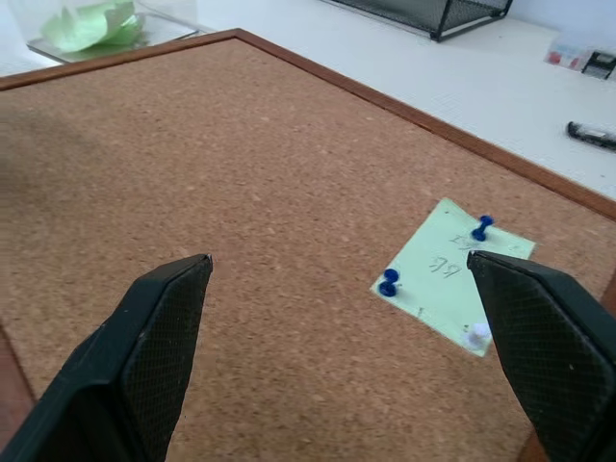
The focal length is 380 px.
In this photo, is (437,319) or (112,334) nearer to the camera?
(112,334)

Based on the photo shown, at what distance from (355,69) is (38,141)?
0.856 feet

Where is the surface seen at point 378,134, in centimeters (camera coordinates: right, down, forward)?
(5.1, -6.5, 25.8)

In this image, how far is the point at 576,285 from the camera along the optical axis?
0.237ft

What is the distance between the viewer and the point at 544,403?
2.81 inches

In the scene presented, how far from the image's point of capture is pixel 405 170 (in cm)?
22.9

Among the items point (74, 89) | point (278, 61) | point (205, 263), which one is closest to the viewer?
point (205, 263)

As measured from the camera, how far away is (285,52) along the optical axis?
1.125ft

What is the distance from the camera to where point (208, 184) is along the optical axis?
0.21 metres

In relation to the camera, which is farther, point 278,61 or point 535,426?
point 278,61

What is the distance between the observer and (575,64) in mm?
402

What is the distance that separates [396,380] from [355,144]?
15.5 centimetres

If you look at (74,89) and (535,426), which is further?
(74,89)

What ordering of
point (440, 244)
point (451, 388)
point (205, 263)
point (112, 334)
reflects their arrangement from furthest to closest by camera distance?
point (440, 244) → point (451, 388) → point (205, 263) → point (112, 334)

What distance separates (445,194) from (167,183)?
155mm

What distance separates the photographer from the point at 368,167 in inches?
9.01

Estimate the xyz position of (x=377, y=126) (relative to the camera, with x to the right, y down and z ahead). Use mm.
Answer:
(52, -73, 265)

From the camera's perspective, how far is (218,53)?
1.092 feet

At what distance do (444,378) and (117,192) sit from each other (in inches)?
7.01

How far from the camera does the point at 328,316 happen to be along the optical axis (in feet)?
0.51

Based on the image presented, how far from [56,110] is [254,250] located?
0.583 ft

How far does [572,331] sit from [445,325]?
9.4 centimetres

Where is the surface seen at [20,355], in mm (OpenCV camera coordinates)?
(-103, 46, 136)
